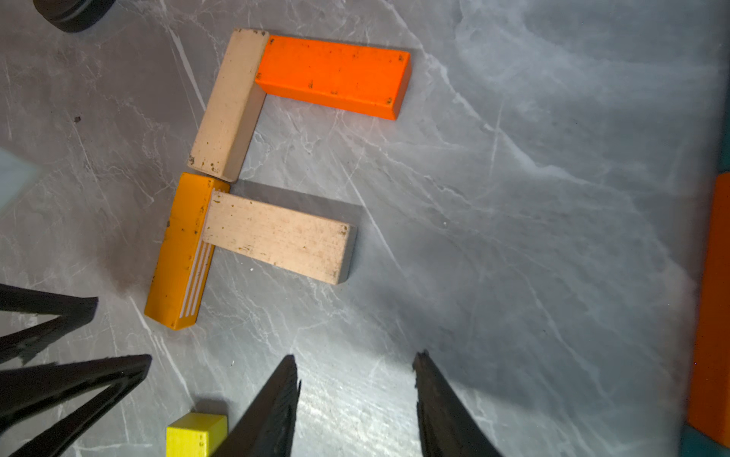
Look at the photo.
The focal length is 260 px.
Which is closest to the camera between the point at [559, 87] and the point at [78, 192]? The point at [559, 87].
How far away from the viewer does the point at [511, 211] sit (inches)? 4.8 inches.
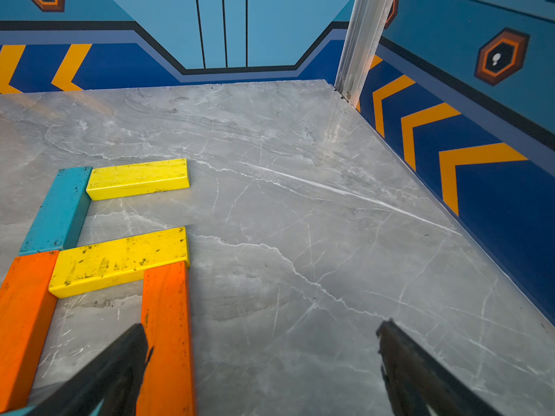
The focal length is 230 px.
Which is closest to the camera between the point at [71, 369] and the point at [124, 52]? The point at [71, 369].
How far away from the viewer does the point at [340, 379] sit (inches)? 5.9 inches.
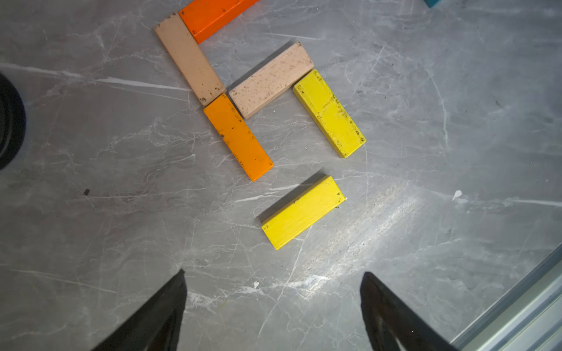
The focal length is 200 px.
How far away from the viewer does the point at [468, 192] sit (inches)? 8.8 inches.
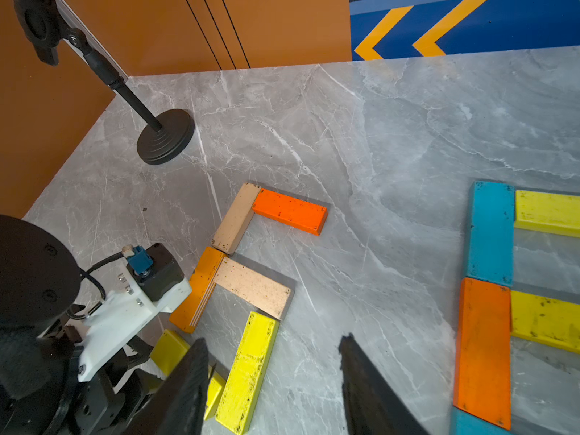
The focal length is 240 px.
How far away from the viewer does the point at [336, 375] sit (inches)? 8.6 inches.
